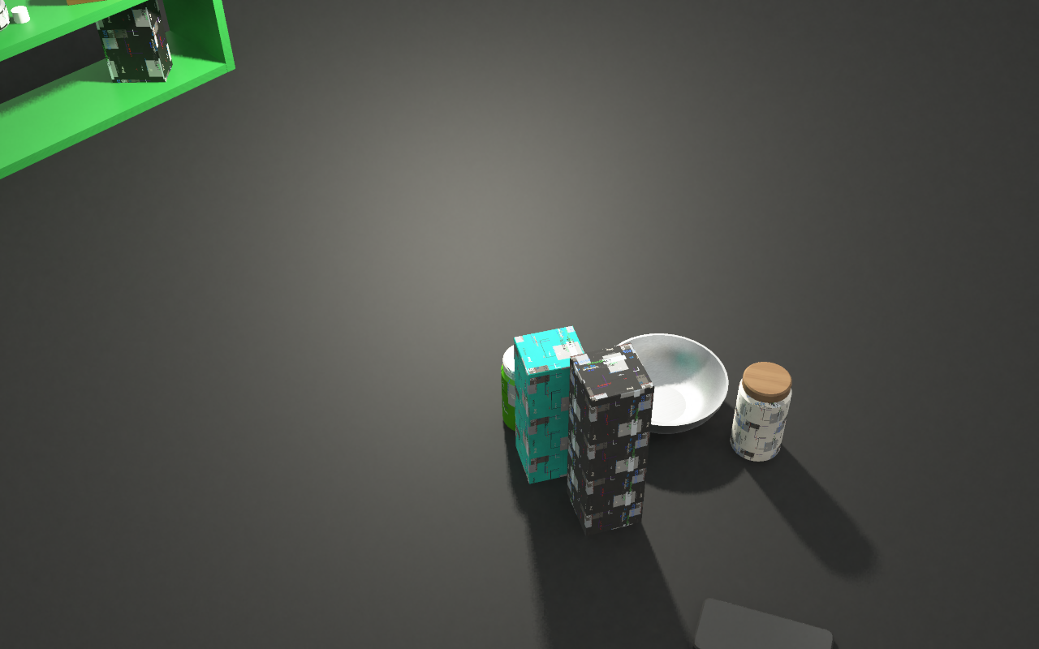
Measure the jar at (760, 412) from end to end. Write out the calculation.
Actual size: about 12.7 cm
Opposite edges: (750, 459), (771, 362)
Apparent size = sqrt((771 - 750)^2 + (459 - 362)^2) = 99 px
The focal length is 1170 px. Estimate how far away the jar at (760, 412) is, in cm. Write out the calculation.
Depth = focal length * actual size / apparent size = 1170 * 12.7 / 99 = 150.1 cm
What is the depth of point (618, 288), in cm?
169.0
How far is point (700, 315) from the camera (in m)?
1.646
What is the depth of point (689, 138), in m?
1.965
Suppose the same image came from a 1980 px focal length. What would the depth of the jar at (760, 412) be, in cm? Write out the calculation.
Depth = focal length * actual size / apparent size = 1980 * 12.7 / 99 = 254.0 cm
